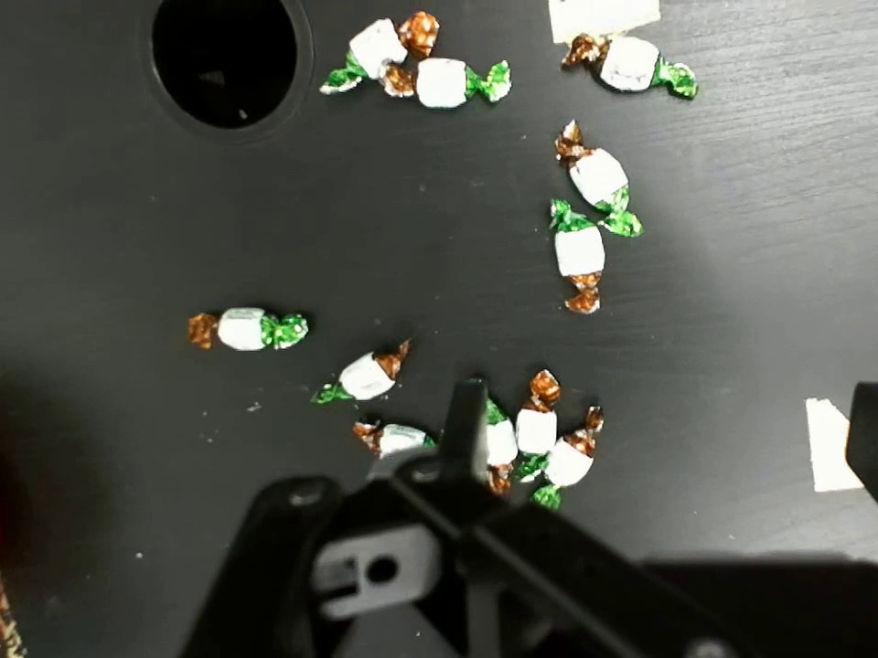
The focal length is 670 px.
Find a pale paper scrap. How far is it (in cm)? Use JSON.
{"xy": [829, 449], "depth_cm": 33.8}
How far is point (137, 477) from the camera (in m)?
0.371
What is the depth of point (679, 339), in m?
0.332
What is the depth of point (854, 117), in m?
0.307
